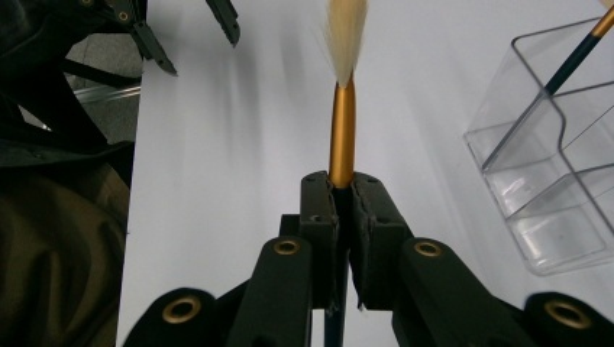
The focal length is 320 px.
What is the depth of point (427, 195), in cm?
26.0
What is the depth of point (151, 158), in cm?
31.8
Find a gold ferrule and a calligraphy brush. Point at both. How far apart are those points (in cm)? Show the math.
Gold ferrule: pixel (343, 106), depth ≈ 9.0 cm
Calligraphy brush: pixel (591, 39), depth ≈ 19.1 cm
Offset in the image plane ≈ 17.5 cm
Depth offset = 19.1 - 9.0 = 10.1 cm
Straight-line distance = sqrt(offset in the image plane^2 + depth offset^2) = sqrt(17.5^2 + 10.1^2) = 20.2 cm
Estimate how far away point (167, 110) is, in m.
0.34
